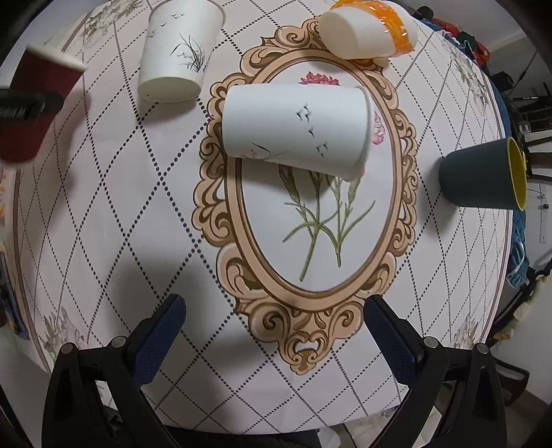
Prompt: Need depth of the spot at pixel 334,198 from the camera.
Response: Approx. 7.2 in

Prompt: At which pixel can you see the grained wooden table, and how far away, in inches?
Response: Not in the image

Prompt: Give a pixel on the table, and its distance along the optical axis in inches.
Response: 136,206, 6.3 in

